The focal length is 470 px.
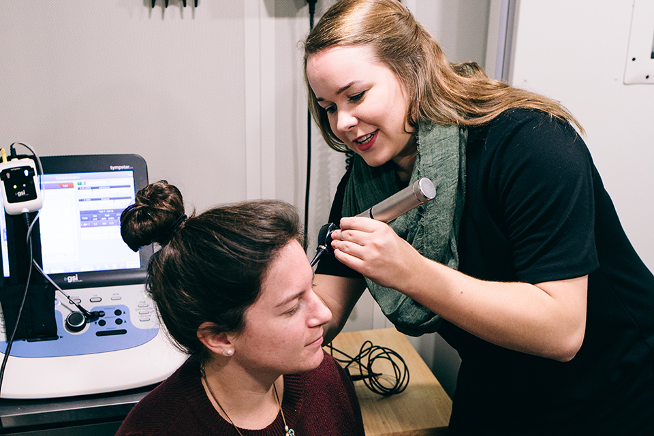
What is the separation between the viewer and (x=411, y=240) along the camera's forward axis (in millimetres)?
987

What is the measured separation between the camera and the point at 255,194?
5.31ft

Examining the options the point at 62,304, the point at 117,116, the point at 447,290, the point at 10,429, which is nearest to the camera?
the point at 447,290

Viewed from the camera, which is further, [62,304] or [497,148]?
[62,304]

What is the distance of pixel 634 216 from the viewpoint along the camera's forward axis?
1390mm

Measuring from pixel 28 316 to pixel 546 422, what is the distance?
3.82 feet

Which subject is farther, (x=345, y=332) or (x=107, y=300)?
(x=345, y=332)

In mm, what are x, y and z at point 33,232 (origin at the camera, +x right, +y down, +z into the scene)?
(-706, 35, 1125)

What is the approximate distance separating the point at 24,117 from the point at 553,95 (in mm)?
1536

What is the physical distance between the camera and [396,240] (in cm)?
74

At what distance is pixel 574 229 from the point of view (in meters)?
0.75

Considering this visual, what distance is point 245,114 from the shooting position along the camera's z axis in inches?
60.6

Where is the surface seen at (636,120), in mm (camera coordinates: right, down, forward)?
(870, -273, 1312)

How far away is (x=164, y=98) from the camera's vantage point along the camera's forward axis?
1481 mm

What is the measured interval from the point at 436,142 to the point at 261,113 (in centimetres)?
81

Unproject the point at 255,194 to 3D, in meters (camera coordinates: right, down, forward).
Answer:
(-0.25, -0.08, 1.62)

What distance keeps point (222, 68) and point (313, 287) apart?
80 cm

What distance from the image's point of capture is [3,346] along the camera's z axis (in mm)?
1081

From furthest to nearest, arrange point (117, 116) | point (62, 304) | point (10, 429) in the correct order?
1. point (117, 116)
2. point (62, 304)
3. point (10, 429)

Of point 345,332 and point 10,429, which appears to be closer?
point 10,429

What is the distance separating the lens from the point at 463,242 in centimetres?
95

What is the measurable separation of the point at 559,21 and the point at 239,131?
98 cm

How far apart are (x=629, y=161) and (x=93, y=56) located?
1.61 m
